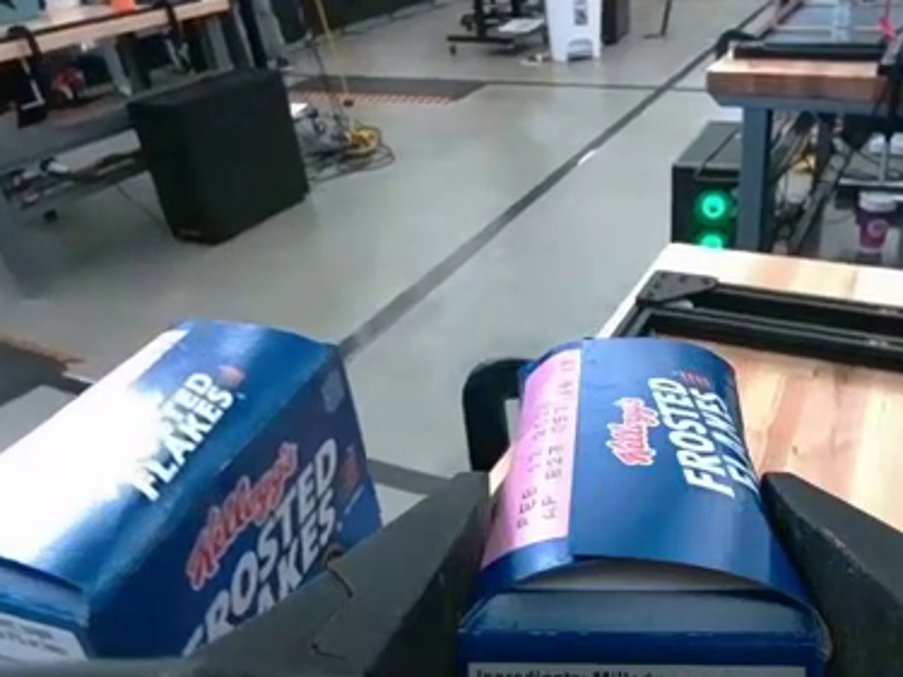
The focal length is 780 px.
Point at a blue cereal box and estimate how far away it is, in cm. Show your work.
Location: (632, 502)
Opposite edges: (480, 569), (795, 569)
Apparent size = 795 - 480 = 315 px
True size ≈ 3.5 cm
Depth = focal length * true size / apparent size = 780 * 3.5 / 315 = 8.7 cm
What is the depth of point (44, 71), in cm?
311.5
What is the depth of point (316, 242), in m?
3.264
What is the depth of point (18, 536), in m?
0.113
